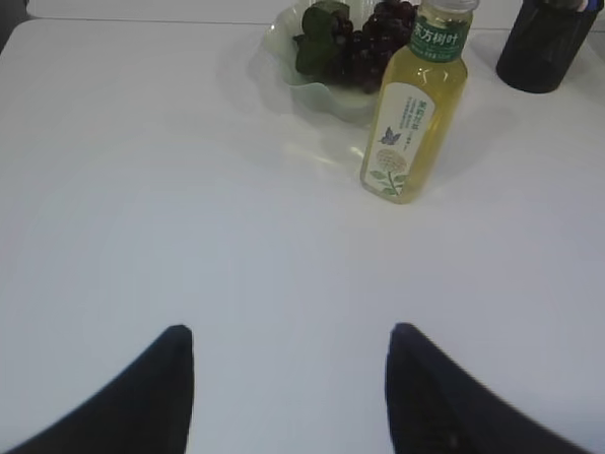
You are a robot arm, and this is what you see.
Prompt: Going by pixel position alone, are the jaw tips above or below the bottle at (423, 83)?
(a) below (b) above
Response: (a) below

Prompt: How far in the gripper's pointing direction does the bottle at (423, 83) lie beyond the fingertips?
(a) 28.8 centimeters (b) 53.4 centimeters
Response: (a) 28.8 centimeters

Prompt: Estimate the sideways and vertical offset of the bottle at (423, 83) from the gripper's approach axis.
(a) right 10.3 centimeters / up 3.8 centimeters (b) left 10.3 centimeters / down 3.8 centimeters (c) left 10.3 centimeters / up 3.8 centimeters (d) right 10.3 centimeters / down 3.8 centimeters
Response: (a) right 10.3 centimeters / up 3.8 centimeters

